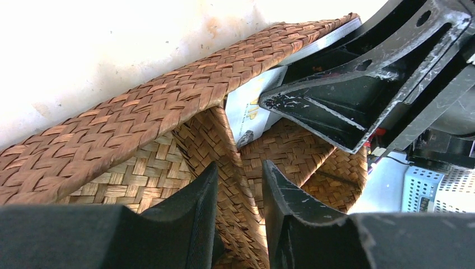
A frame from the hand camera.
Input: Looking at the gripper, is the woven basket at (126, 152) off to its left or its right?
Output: Left for the woven basket at (126, 152).
